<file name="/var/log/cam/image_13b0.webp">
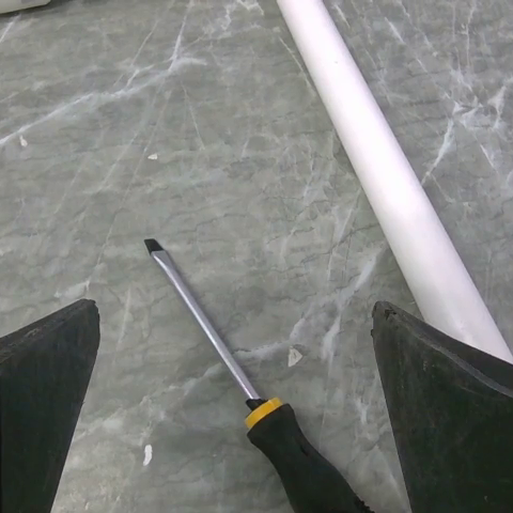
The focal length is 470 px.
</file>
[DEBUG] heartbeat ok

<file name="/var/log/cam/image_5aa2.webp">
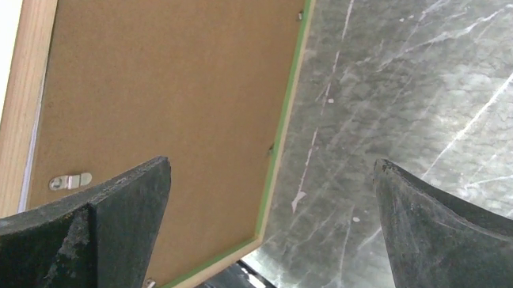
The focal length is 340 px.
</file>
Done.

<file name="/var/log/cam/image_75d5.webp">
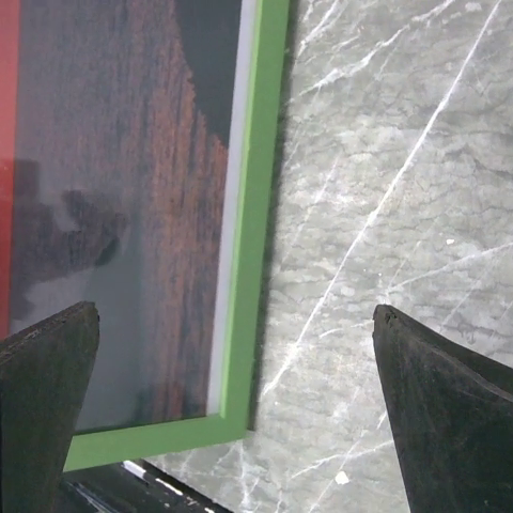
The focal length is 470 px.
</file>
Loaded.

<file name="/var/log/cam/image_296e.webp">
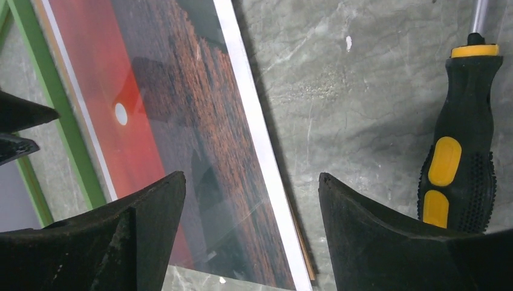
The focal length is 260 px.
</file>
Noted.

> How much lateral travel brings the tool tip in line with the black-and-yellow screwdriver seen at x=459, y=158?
Looks like 9.7 centimeters right.
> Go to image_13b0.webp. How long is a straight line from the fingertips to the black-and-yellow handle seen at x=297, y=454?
Estimated at 6.6 centimeters.
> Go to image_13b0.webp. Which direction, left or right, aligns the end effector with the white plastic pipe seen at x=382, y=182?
Right.
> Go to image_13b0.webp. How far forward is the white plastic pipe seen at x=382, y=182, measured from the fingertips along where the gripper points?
The white plastic pipe seen at x=382, y=182: 8.9 centimeters.
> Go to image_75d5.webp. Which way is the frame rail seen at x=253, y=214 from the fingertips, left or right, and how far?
Approximately 0.5 centimeters right.
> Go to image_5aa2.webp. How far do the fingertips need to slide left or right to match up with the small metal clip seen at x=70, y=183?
12.3 centimeters left, approximately.
